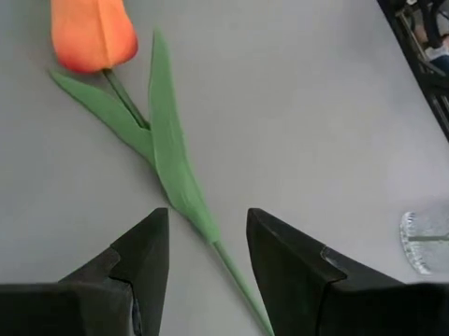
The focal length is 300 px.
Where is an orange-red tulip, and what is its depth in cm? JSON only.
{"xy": [95, 42], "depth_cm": 12.1}
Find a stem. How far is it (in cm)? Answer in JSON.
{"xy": [228, 262], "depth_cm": 16.8}
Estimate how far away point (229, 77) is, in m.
0.210
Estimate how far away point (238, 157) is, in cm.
19.4
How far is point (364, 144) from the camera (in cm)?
30.4
